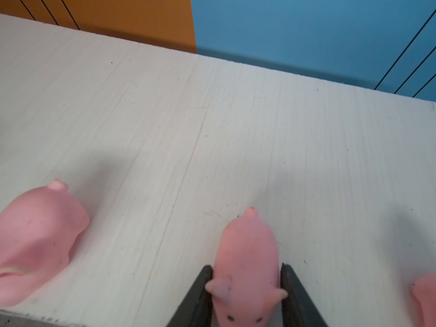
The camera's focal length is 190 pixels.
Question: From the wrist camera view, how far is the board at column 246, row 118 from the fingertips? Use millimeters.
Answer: 103 millimetres

